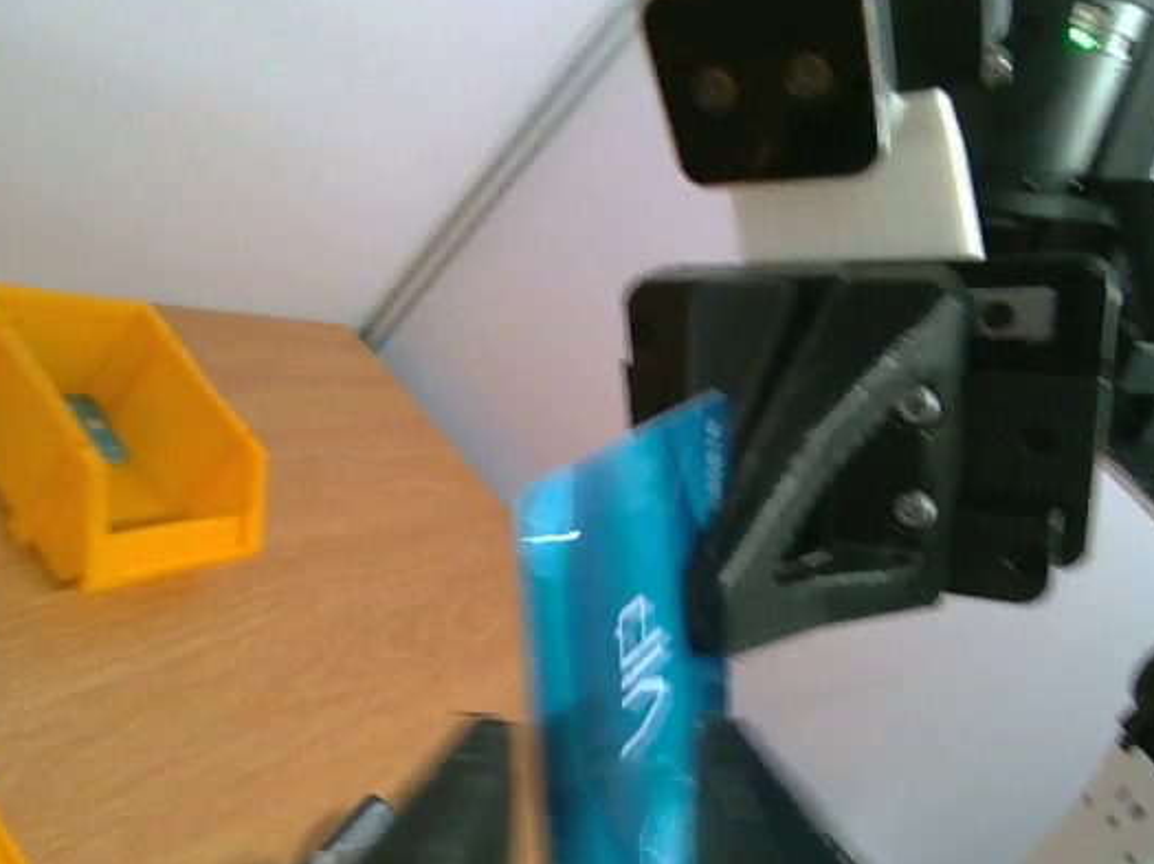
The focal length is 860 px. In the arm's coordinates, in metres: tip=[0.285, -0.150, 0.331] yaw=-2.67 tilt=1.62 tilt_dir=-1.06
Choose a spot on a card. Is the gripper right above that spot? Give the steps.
Card: pixel (627, 662)
Going straight down, the gripper lands at: (595, 769)
Error right in the image ≈ -0.002 m
Error up in the image ≈ 0.010 m
Image right, in the arm's axes = (cos(yaw), sin(yaw)) = (cos(-2.67), sin(-2.67)) = (-0.891, -0.454)
Image up, in the arm's axes = (-sin(yaw), cos(yaw)) = (0.454, -0.891)
Move = error right × image right + error up × image up = -0.002 × (-0.891, -0.454) + 0.010 × (0.454, -0.891) = (0.006, -0.008) m
New position = tip + move = (0.285, -0.150) + (0.006, -0.008) = (0.291, -0.158) m
Distance to move = √(0.006² + (-0.008)²) = 0.010 m
Lined up (within 0.02 m)? 0.010 < 0.02, so yes
